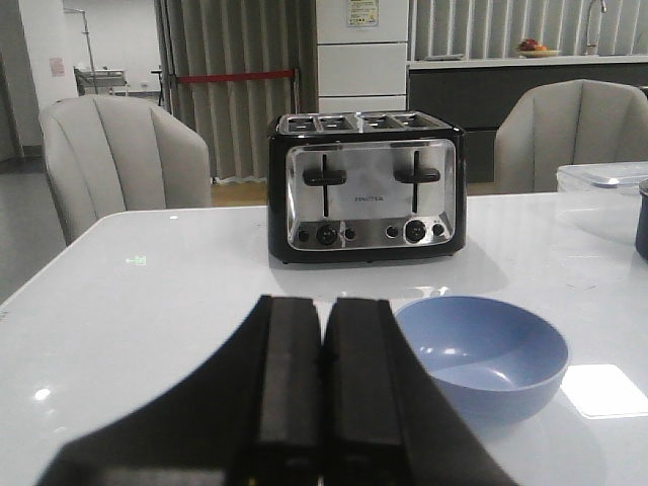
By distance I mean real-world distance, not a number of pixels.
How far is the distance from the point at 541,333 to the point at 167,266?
47.1 cm

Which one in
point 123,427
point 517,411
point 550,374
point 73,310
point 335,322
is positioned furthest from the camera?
point 73,310

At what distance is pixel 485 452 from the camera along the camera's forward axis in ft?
0.231

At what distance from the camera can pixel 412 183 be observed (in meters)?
0.624

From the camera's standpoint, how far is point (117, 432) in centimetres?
6.5

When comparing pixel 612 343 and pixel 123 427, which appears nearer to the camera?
pixel 123 427

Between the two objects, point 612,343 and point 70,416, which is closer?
point 70,416

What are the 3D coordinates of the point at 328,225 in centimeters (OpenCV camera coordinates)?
(0.5, 0.6, 63.7)

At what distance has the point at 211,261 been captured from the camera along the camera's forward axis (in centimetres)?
68.6

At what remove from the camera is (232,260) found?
0.683 meters

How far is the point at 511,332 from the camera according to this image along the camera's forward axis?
0.428 m

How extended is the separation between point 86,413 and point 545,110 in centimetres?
156.5

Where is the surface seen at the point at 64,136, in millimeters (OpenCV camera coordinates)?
(-732, -237, 1406)

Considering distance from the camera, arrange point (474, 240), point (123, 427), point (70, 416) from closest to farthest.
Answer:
point (123, 427), point (70, 416), point (474, 240)

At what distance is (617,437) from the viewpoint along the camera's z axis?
0.353 m

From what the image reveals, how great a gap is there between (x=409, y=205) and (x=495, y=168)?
3.615 feet

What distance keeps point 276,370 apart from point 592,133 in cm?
170.5

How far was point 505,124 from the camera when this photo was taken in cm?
158.7

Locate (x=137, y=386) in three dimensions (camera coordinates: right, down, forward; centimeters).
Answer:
(-16.0, 14.2, 42.8)

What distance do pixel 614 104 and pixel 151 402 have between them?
1.728 m

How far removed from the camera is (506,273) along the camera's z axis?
61.5 centimetres

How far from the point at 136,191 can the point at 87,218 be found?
184 millimetres

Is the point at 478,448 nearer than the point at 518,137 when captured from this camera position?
Yes
